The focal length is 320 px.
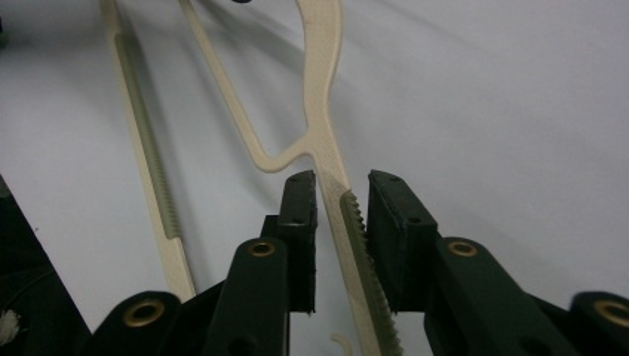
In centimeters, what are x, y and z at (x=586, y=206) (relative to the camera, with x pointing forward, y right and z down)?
(14.0, 11.9, 1.3)

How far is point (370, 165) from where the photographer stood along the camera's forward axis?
0.158 metres

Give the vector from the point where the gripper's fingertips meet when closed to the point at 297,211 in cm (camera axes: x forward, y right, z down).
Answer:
(-3.3, -1.3, 0.2)

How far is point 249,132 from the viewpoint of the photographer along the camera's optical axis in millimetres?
172

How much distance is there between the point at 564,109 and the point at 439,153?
0.071m

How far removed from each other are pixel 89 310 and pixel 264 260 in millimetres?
117

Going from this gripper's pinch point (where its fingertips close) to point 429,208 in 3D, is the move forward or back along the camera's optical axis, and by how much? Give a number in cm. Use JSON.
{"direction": "forward", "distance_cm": 3.3}

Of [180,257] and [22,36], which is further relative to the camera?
[22,36]

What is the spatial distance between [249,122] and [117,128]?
0.076m

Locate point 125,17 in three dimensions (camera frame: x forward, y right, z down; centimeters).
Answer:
(22.7, -13.4, -11.4)

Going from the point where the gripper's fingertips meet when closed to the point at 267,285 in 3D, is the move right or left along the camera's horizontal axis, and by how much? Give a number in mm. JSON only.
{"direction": "left", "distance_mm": 17}

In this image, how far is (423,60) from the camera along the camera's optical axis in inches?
7.33

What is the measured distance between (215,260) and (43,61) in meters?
0.191

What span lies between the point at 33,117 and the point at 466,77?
0.253 metres

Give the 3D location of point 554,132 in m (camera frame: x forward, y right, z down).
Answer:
(0.158, 0.119, -0.022)

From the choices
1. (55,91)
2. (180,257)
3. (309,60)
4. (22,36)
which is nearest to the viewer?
(309,60)

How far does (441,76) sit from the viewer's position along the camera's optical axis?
0.180 metres

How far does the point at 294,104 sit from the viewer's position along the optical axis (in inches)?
7.03

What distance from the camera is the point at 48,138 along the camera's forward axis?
18.2 centimetres

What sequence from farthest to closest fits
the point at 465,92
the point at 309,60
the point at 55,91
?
1. the point at 55,91
2. the point at 465,92
3. the point at 309,60

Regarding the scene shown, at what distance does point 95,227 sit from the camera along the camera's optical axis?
0.505ft

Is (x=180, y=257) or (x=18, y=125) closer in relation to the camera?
(x=180, y=257)

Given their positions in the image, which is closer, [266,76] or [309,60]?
[309,60]

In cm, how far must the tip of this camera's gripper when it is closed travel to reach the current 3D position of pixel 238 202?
6.1

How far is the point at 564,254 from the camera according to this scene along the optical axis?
13.1cm

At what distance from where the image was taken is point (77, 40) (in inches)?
8.66

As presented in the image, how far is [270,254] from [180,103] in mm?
150
